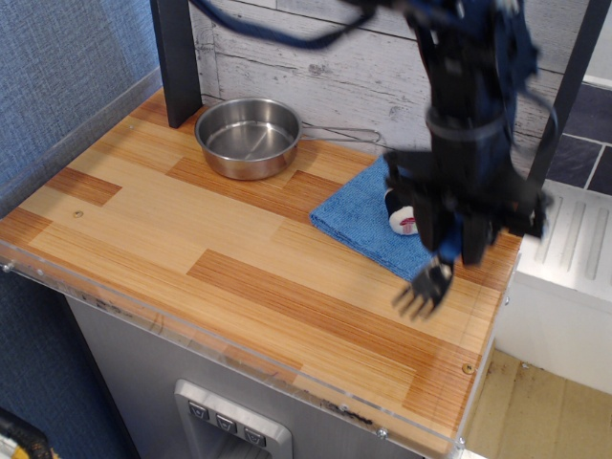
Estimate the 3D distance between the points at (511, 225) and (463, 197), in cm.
3.3
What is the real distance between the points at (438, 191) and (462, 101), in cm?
8.0
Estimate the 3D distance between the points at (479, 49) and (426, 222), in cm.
11.7
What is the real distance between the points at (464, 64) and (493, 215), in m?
0.095
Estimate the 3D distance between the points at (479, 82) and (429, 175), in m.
0.077
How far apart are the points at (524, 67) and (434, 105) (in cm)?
4.6
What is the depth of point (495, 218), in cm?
33.0
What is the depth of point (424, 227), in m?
0.368
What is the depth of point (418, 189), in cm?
35.5
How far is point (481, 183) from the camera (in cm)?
32.4
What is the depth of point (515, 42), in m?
0.267
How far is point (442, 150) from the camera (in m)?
0.318
